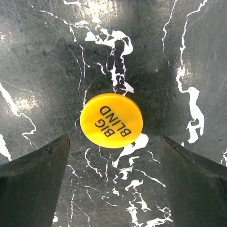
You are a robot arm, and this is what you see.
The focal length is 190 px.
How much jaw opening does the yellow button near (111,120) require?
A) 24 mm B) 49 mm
B
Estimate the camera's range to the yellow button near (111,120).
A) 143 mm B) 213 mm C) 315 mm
A
